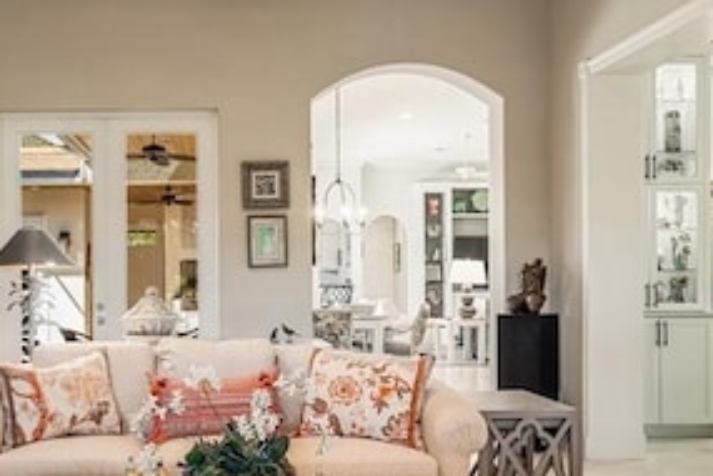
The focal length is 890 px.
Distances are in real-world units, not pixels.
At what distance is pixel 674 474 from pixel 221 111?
3.46 metres

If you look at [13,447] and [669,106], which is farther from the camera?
[669,106]

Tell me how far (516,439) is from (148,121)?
3393 millimetres

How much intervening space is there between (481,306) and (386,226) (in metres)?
2.53

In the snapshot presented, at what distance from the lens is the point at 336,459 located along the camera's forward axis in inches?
130

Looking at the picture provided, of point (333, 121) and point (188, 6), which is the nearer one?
point (188, 6)

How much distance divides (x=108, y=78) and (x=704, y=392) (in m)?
4.46

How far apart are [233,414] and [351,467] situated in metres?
0.52

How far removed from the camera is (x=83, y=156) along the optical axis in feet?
19.0

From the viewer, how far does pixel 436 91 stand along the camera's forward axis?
887 cm

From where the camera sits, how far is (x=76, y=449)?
127 inches

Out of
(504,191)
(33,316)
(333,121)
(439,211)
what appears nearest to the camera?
(33,316)

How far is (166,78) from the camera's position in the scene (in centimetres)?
578

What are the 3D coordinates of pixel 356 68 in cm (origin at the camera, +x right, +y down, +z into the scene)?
(-2, -111, 597)

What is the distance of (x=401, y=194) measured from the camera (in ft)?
45.4

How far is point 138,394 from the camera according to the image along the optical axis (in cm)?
368

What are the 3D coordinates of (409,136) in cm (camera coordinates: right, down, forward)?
(61, -127, 1150)

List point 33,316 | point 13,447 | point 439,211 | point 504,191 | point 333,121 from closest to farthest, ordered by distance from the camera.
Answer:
1. point 13,447
2. point 33,316
3. point 504,191
4. point 333,121
5. point 439,211

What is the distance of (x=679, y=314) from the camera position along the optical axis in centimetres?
627

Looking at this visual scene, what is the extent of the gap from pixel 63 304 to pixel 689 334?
13.6 feet

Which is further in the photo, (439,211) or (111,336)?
(439,211)

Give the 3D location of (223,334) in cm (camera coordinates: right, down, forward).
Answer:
(-90, 64, 585)

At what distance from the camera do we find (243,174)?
230 inches
